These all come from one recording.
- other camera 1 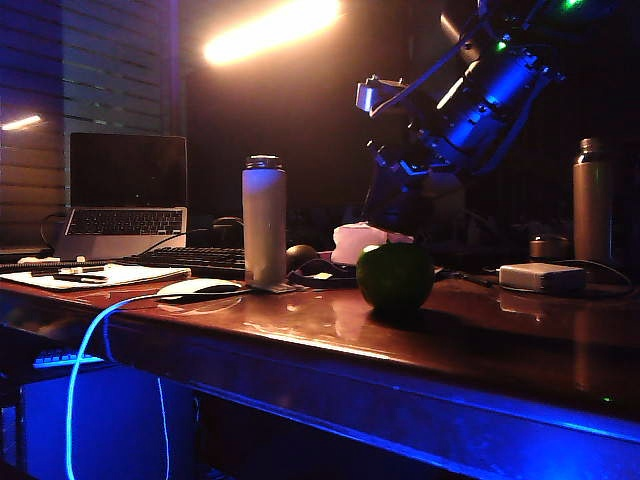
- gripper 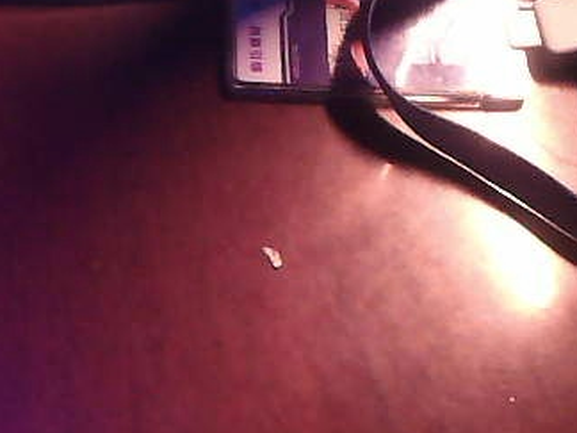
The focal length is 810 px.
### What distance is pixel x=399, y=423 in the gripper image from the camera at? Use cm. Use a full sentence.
From the look of it, pixel x=399, y=423 in the gripper image is 22.1 centimeters from the camera.

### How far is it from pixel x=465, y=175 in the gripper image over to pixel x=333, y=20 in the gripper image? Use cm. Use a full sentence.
The distance separating pixel x=465, y=175 in the gripper image and pixel x=333, y=20 in the gripper image is roughly 7.4 centimeters.

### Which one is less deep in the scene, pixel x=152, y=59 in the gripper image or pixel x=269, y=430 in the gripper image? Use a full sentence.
Depth-wise, of pixel x=152, y=59 in the gripper image and pixel x=269, y=430 in the gripper image, the nearer is pixel x=269, y=430 in the gripper image.

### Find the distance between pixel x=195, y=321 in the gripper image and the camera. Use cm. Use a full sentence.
Measured from the camera, pixel x=195, y=321 in the gripper image is 23.3 centimeters away.

